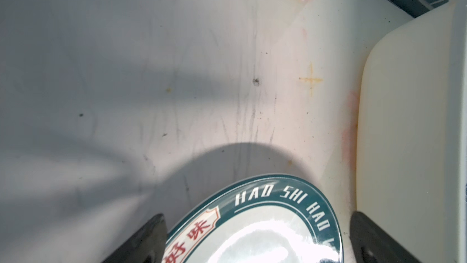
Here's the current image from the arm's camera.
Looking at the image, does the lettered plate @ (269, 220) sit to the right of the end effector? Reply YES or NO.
YES.

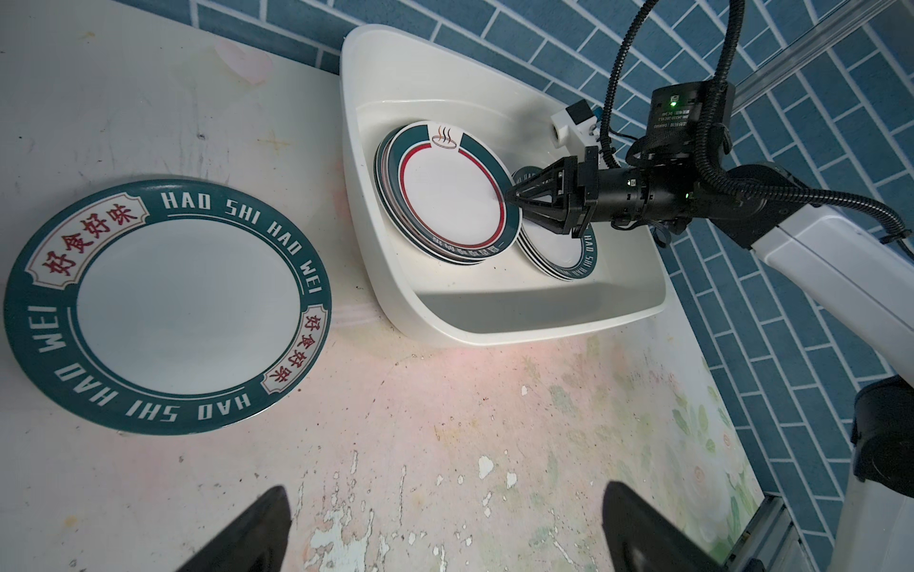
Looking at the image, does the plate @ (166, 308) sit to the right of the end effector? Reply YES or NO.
NO.

